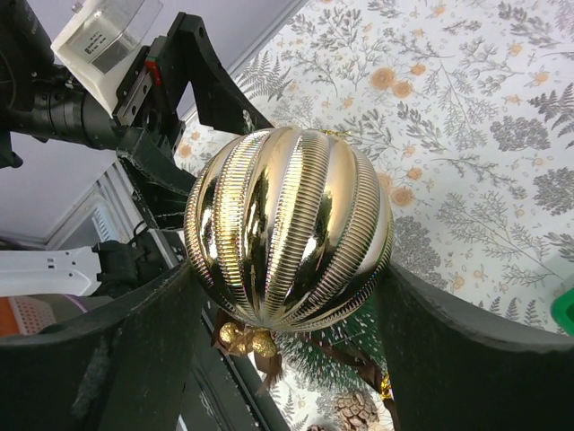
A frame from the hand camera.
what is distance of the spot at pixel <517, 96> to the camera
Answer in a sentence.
Looking through the camera, the spot at pixel <517, 96> is about 48.6 centimeters away.
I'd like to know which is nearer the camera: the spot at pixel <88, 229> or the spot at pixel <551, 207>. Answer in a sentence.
Between the spot at pixel <551, 207> and the spot at pixel <88, 229>, the nearer to the camera turns out to be the spot at pixel <551, 207>.
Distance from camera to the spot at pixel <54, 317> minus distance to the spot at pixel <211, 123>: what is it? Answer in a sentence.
The spot at pixel <54, 317> is farther from the camera than the spot at pixel <211, 123> by 42.9 centimeters.
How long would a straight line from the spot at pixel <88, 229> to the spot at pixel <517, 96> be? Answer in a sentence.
A straight line from the spot at pixel <88, 229> to the spot at pixel <517, 96> would be 85.6 centimeters long.
